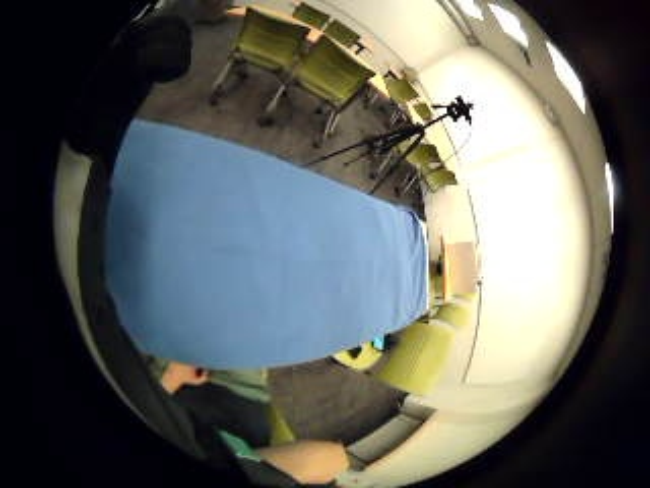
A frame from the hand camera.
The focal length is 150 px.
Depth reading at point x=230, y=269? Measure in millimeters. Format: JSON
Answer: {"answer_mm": 234}
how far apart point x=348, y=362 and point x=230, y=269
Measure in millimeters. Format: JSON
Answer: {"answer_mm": 845}
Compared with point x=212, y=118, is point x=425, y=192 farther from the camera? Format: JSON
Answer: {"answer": true}
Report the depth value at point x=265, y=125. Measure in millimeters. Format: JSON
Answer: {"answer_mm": 986}
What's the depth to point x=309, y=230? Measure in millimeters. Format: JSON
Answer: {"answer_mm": 345}
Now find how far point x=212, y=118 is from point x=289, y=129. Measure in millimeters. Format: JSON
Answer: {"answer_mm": 639}
